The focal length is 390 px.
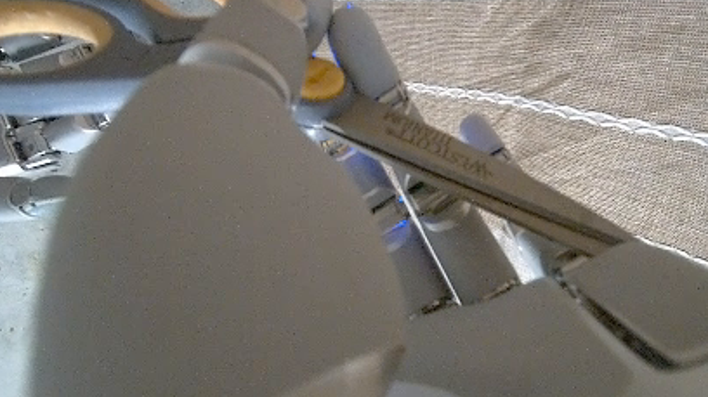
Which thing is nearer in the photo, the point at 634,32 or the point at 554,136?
the point at 634,32

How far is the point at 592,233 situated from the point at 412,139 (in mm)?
52

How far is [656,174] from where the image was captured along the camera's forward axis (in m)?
0.346

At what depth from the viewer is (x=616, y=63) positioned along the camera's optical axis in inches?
13.56

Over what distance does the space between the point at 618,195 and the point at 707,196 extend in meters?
0.070

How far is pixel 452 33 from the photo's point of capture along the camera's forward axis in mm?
474

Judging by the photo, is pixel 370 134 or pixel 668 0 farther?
pixel 668 0

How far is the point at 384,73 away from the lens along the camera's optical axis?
0.383 ft

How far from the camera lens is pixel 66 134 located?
0.268 metres

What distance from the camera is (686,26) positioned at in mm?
300

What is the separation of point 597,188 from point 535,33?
164 mm

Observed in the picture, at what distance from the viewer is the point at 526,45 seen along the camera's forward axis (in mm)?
408

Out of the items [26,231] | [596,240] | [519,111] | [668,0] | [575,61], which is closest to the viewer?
[596,240]

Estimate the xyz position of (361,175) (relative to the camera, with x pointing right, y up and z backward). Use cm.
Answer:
(0.3, 0.7, -12.7)

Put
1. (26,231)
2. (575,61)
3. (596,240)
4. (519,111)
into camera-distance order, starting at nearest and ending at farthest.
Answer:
1. (596,240)
2. (575,61)
3. (519,111)
4. (26,231)

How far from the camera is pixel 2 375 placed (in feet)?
2.764

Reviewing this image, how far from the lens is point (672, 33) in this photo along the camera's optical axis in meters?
0.308

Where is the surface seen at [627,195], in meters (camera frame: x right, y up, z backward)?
(0.278, 0.003, -0.371)

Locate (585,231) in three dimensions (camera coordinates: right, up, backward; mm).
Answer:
(59, -8, -93)

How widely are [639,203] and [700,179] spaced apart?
0.053 metres

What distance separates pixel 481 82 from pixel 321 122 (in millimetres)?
406

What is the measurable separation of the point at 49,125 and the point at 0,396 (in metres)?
0.895

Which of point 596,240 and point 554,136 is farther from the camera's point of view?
point 554,136
